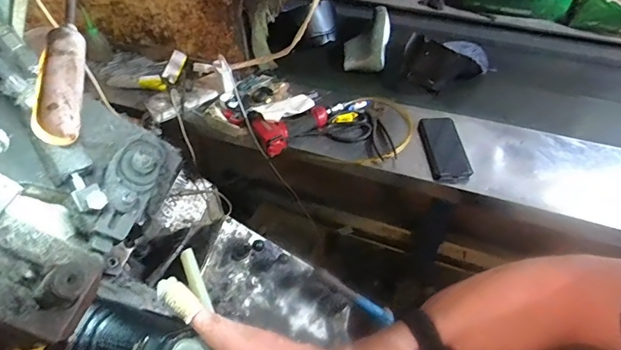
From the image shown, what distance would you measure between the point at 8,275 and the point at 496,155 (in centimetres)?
93.3

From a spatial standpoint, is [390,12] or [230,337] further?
[390,12]

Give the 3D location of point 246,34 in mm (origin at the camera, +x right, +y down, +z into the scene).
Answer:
(-167, -367, 1061)

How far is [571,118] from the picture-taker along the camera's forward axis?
1116mm

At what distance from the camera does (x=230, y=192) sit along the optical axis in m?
1.505

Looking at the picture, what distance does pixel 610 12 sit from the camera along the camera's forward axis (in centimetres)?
112.6

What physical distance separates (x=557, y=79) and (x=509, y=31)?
0.230 metres

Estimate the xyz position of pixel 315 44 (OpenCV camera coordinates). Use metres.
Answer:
(0.015, -0.398, 1.248)

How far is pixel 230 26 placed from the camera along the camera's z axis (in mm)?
1042

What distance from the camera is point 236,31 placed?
1.052 meters

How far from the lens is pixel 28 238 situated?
0.692 ft

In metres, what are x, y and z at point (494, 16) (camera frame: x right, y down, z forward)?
(0.564, -0.487, 1.279)

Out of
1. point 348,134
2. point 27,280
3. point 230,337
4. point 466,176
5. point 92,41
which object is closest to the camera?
point 27,280

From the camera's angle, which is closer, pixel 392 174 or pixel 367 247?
pixel 392 174

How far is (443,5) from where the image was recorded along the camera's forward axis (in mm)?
1298

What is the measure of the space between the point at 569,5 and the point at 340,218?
3.221 ft

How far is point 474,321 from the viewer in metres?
0.369

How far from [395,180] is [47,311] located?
0.825 metres

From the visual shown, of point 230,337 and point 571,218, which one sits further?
point 571,218

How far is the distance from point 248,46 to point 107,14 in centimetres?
42.4

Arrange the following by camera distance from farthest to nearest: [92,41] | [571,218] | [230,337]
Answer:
[92,41] > [571,218] > [230,337]

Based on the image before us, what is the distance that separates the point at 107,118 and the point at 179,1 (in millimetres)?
674

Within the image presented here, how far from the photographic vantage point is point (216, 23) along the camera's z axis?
1039 millimetres
